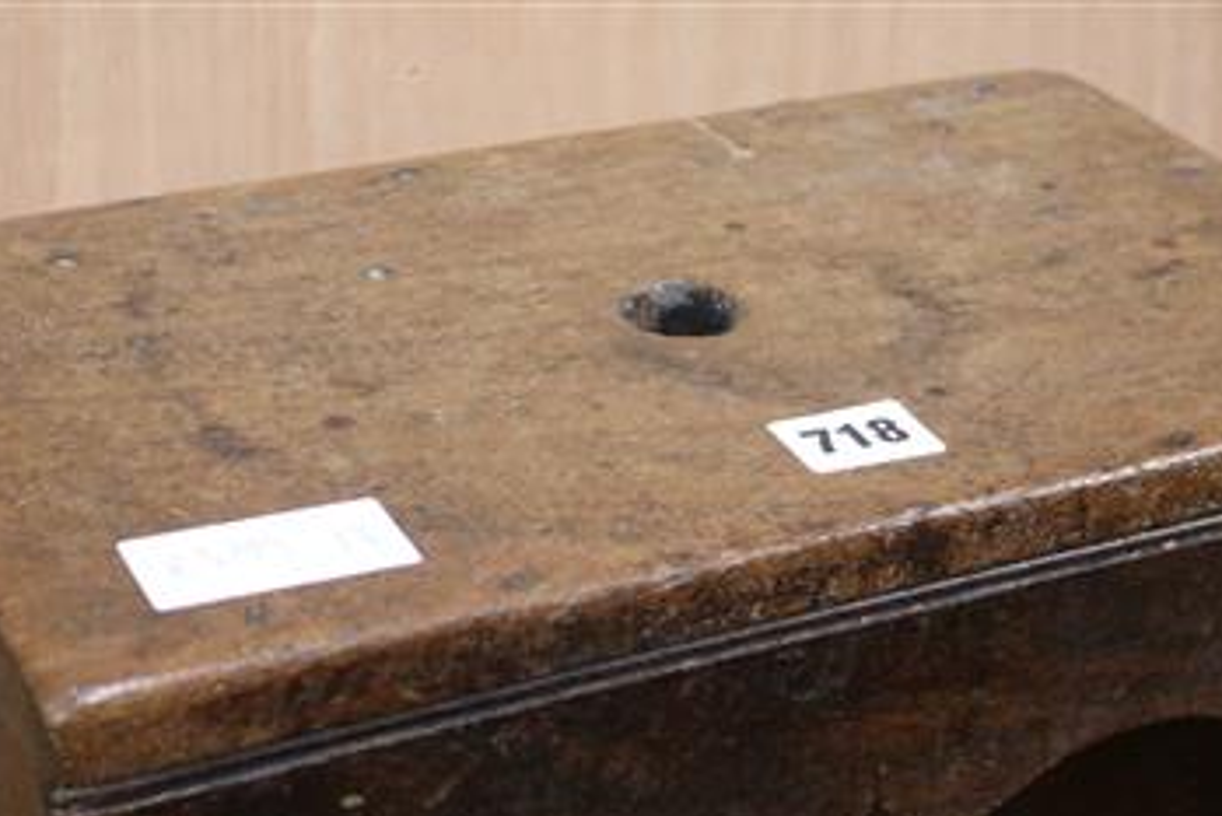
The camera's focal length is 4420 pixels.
| the blank white label at (267, 555) z distance from camera | 0.87 m |
| the surface at (975, 642) camera distance | 0.93 m |
| range to the surface at (842, 443) | 0.92 m |
| the surface at (414, 110) distance to camera | 1.15 m |
| est. distance the surface at (842, 443) to the blank white label at (267, 555) | 0.13 m |
| the surface at (1185, 267) range from camera | 1.00 m |
| measured distance the surface at (1185, 267) to the surface at (975, 642) | 0.13 m |
